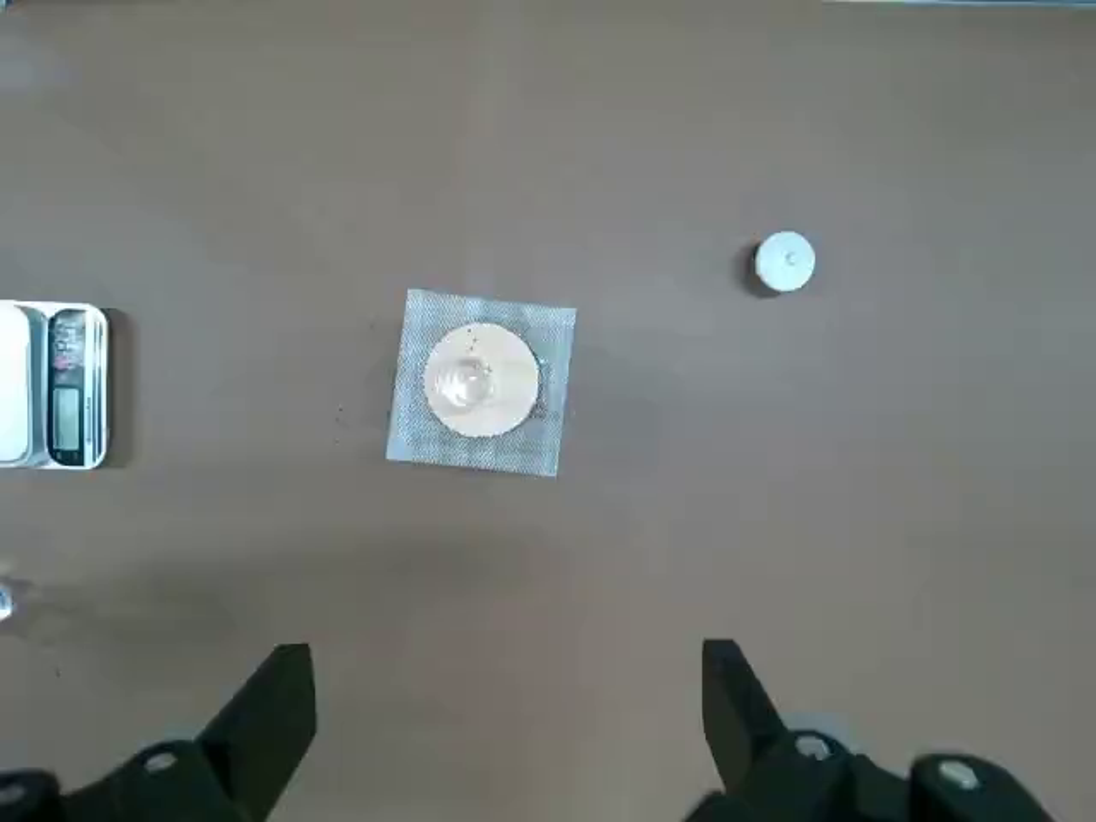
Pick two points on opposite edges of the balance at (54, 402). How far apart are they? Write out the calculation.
Physical span: about 14.5 cm
Edge pixels: (54, 303), (54, 468)
Span in pixels = 468 - 303 = 165 px
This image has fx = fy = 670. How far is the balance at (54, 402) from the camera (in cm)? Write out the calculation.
Distance from the camera = focal length * physical span / span in pixels = 670 * 14.5 / 165 = 58.9 cm
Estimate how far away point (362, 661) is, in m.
0.620
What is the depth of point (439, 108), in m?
0.597
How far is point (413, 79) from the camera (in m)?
0.596
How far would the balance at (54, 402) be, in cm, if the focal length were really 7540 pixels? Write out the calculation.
Distance from the camera = focal length * physical span / span in pixels = 7540 * 14.5 / 165 = 662.6 cm
